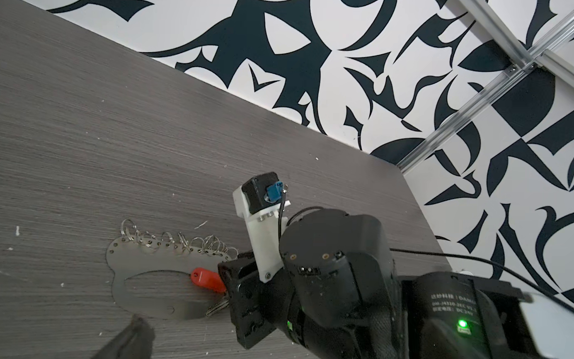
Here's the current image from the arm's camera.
[request] Compute the depth of the spot at x=48, y=69 in camera coordinates. Report lengths in cm.
[reply] 39.6 centimeters
[request] Find the depth of the metal key at pixel x=218, y=307. Report lengths in cm.
[reply] 33.7 centimeters
[request] distance from camera to the spot at x=354, y=276 in cm?
[reply] 17.2 centimeters
[request] The spot at x=448, y=140 — depth in cm?
[reply] 89.4 centimeters
